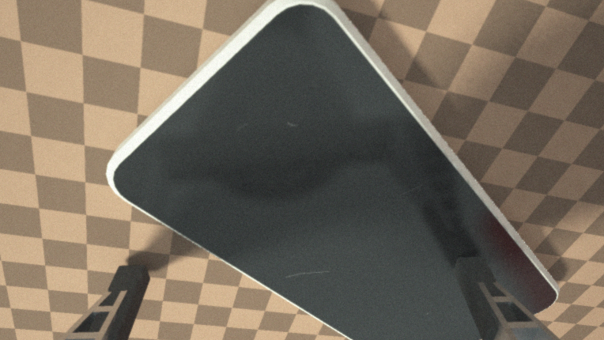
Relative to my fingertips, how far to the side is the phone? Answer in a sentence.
To be in line with the phone, the fingertips should slide 0.6 centimetres to the right.
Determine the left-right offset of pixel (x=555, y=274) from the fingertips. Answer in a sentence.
Measured sideways from the fingers, the position of pixel (x=555, y=274) is 9.7 centimetres to the right.
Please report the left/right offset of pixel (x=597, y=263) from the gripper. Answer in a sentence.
Measured left/right from the fingertips, pixel (x=597, y=263) sits 11.2 centimetres to the right.
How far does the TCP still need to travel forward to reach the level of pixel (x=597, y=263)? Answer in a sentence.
Along the tool axis, pixel (x=597, y=263) sits beyond the tool tip by 1.3 centimetres.
